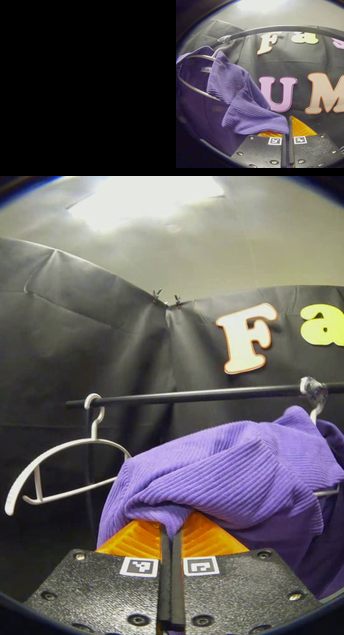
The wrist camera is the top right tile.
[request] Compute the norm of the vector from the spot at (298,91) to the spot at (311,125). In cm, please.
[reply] About 30.4cm.
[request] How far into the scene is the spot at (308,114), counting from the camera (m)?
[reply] About 0.371m.
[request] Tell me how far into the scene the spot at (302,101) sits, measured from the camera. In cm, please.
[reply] About 40.7cm.
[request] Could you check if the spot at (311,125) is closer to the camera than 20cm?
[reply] No.
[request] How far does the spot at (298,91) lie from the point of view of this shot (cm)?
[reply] About 42.8cm.
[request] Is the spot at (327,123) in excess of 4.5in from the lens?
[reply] Yes.
